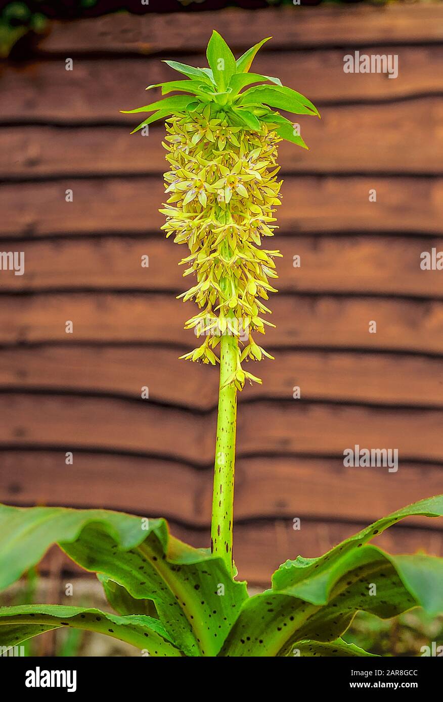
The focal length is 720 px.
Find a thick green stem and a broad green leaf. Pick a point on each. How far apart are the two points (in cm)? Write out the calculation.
Thick green stem: at (226, 454), depth: about 53.1 cm
Broad green leaf: at (329, 649), depth: about 56.0 cm
Difference across the image: about 17.6 cm
Depth difference = 56.0 - 53.1 = 2.9 cm
Distance = sqrt(difference across the image^2 + depth difference^2) = sqrt(17.6^2 + 2.9^2) = 17.8 cm
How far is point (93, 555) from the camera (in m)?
0.498
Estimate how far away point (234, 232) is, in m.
0.530
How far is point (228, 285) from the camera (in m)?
0.539
